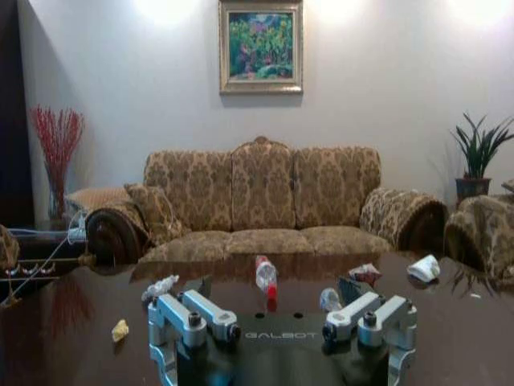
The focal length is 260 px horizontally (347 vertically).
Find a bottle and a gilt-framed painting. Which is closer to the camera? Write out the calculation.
Bottle: pixel (265, 269), depth ≈ 89.6 cm
Gilt-framed painting: pixel (261, 32), depth ≈ 245.2 cm
Depths: 89.6 < 245.2
Closer: bottle
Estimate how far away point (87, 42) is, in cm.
242.1
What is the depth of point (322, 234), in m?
1.88
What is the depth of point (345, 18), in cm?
248.7
